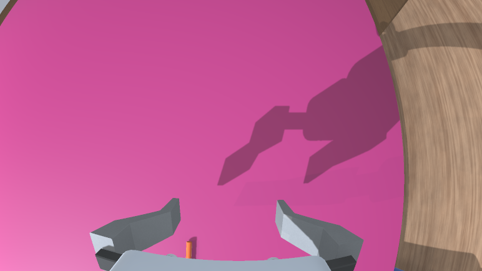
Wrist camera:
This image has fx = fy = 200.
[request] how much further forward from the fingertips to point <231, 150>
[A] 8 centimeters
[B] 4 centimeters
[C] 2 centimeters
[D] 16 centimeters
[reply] [B]
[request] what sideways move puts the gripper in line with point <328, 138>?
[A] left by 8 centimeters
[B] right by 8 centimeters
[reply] [B]
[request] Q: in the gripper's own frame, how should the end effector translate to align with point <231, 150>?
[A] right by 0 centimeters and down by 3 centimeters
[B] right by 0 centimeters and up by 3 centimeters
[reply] [B]
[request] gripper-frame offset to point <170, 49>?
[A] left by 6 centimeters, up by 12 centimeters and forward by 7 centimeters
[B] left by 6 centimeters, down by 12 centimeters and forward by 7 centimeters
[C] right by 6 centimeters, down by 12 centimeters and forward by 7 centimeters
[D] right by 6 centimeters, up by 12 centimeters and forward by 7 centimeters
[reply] [A]
